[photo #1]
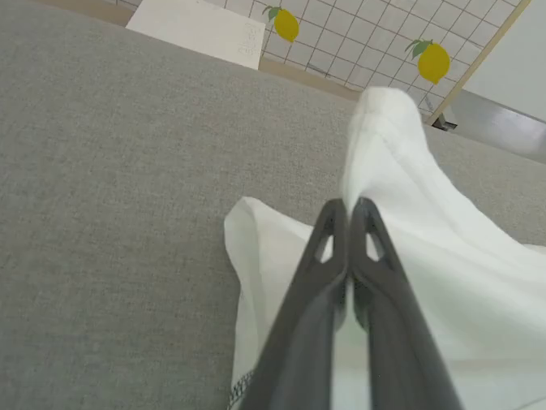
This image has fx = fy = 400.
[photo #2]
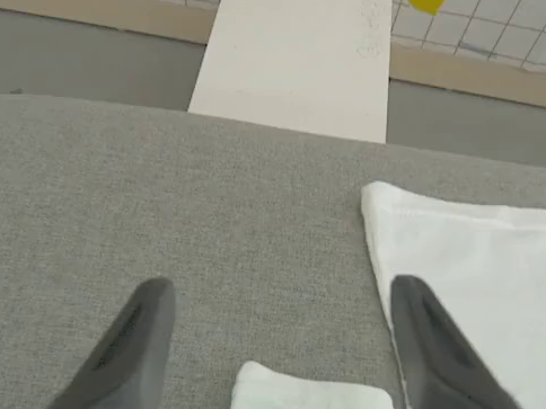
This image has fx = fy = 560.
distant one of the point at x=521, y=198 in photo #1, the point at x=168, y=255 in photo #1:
point at x=521, y=198 in photo #1
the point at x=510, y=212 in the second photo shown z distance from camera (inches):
11.9
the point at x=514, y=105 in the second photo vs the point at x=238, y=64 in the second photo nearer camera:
point at x=238, y=64 in the second photo
